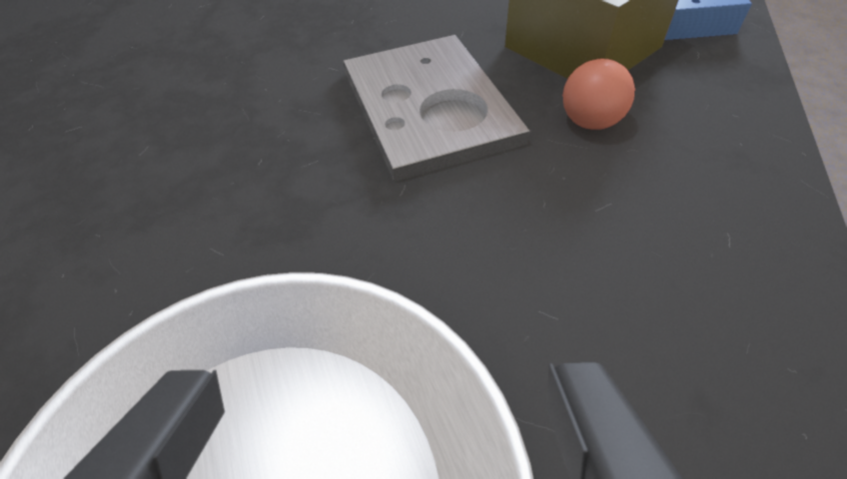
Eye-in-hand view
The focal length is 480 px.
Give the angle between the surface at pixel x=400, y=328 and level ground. 21 degrees.
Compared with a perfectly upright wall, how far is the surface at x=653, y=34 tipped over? 0 degrees.
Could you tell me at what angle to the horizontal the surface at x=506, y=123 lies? 0 degrees.
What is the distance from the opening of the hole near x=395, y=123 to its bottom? 4 mm.
